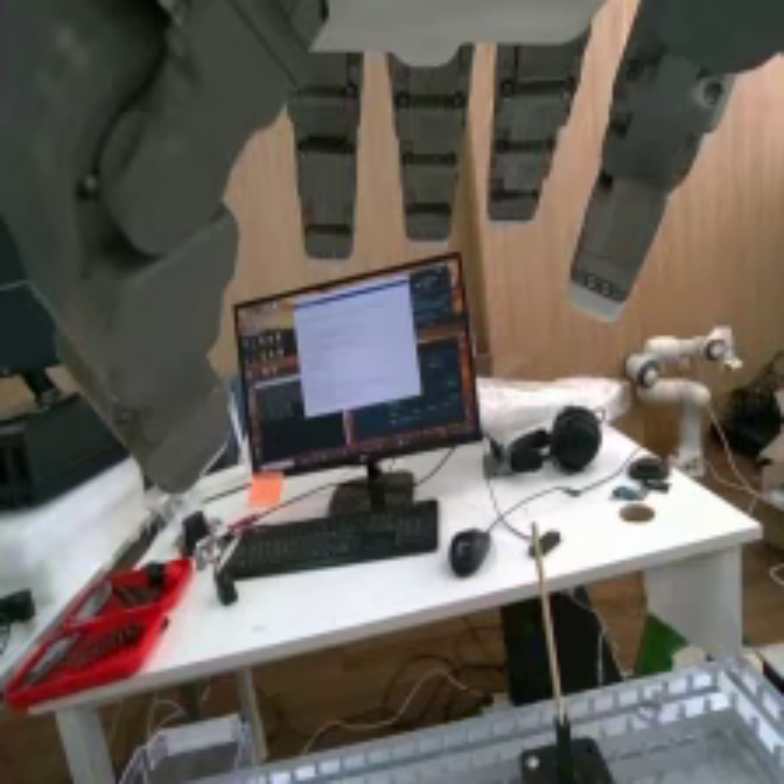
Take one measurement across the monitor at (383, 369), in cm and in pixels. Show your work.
True span ~ 52.3 cm
Edges: (246, 387), (472, 359)
Span in pixels = sqrt((472 - 246)**2 + (387 - 359)**2) = 228 px
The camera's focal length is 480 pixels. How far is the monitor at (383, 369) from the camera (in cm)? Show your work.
Depth = focal length * true span / span in pixels = 480 * 52.3 / 228 = 110.1 cm
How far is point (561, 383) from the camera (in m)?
1.221
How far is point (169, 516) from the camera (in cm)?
114.3
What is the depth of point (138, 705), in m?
1.806
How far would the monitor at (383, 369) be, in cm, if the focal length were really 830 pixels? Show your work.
Depth = focal length * true span / span in pixels = 830 * 52.3 / 228 = 190.4 cm
